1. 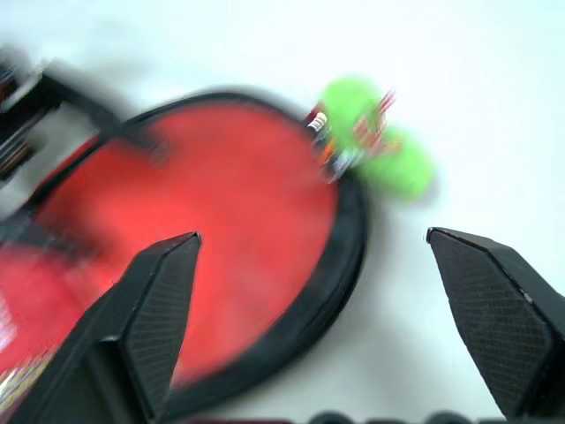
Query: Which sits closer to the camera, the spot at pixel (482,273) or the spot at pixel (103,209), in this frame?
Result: That would be the spot at pixel (482,273).
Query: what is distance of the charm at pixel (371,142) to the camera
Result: About 18.9 centimetres.
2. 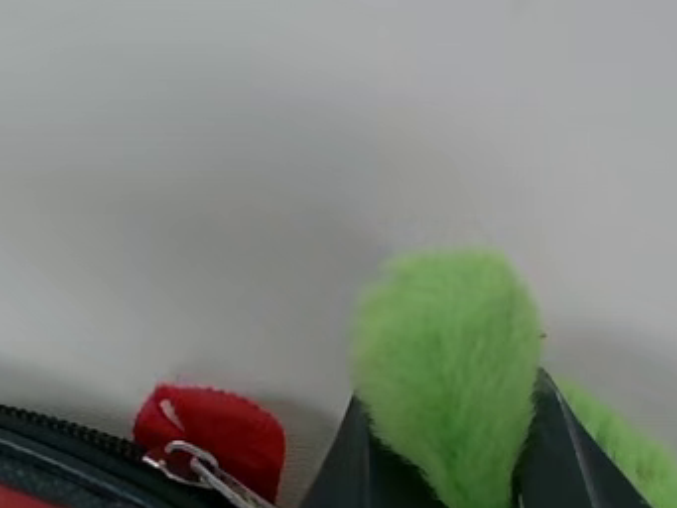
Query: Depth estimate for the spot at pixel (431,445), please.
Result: 6.5 centimetres or so.
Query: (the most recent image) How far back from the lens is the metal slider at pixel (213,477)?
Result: The camera is 10.4 centimetres from the metal slider at pixel (213,477).
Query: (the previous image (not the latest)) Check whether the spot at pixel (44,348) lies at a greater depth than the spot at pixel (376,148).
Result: nope
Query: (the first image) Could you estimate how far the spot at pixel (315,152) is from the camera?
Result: Depth: 20.0 centimetres.
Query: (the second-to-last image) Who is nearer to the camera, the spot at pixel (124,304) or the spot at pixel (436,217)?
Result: The closer one is the spot at pixel (124,304).
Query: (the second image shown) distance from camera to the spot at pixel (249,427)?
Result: Approximately 11.0 centimetres.
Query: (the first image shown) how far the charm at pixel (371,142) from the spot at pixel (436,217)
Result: I get 5.8 centimetres.
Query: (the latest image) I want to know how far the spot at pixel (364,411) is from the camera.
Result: I'd estimate 7.1 centimetres.
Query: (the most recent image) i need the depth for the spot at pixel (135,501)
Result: 10.3 centimetres.
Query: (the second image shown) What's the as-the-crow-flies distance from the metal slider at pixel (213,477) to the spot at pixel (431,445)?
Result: Approximately 4.8 centimetres.
